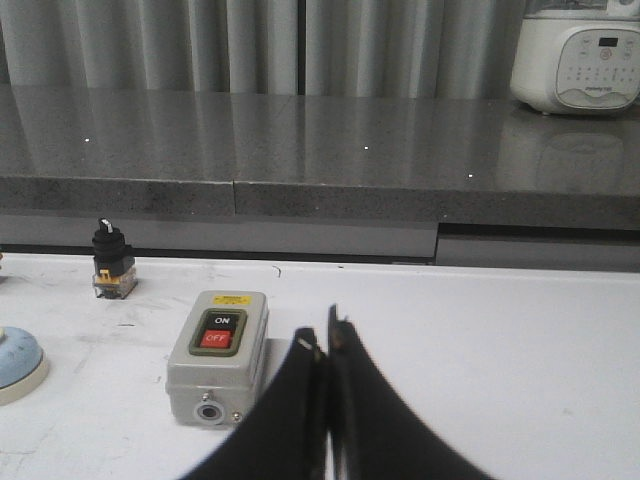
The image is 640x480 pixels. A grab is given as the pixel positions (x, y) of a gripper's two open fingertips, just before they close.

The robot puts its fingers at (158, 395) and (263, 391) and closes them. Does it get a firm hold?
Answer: Yes

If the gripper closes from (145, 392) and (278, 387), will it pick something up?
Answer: Yes

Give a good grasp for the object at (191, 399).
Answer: [[161, 381], [275, 339]]

